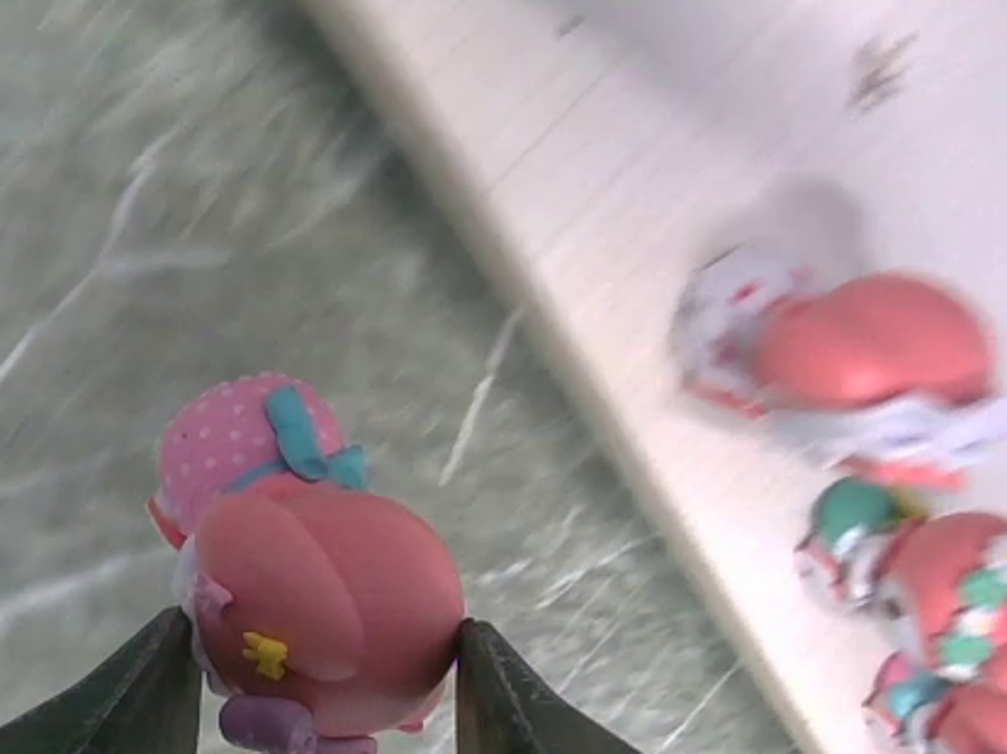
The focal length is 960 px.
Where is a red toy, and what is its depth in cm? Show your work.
Position in the image: (317, 594)
Opposite edges: (191, 615), (439, 535)
Size in pixels = √((439 − 191)² + (615 − 535)²) = 261 px
Actual size ≈ 3.9 cm
Depth = focal length × actual size / size in pixels = 960 × 3.9 / 261 = 14.3 cm
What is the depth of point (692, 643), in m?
0.363
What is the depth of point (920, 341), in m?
0.162
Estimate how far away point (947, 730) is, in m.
0.283
